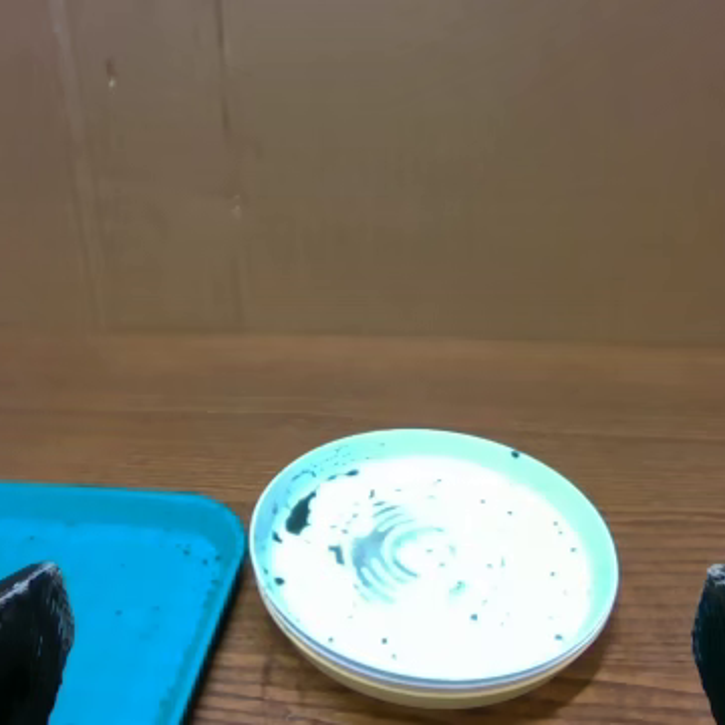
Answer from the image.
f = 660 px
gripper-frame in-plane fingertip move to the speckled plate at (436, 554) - right: 1.1 in; down: 6.5 in
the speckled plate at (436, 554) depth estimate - 13.5 in
